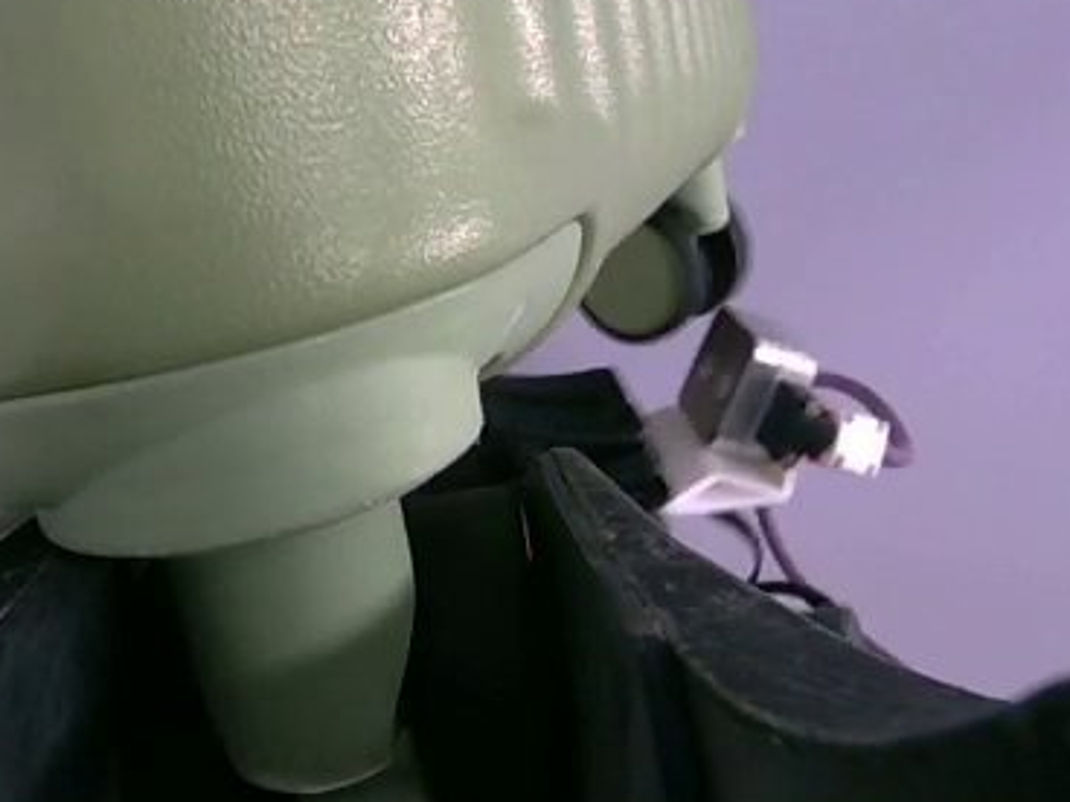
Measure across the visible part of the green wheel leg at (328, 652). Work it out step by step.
Actual size ≈ 2.2 cm
Opposite edges: (200, 688), (408, 631)
Size in pixels = √((408 − 200)² + (688 − 631)²) = 216 px
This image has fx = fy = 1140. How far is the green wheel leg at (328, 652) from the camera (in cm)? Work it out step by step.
Distance = focal length × actual size / size in pixels = 1140 × 2.2 / 216 = 11.6 cm
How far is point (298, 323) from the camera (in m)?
0.093
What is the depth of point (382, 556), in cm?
11.3
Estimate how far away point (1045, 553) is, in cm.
72.2
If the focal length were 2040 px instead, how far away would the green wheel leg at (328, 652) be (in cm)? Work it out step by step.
Distance = focal length × actual size / size in pixels = 2040 × 2.2 / 216 = 20.8 cm
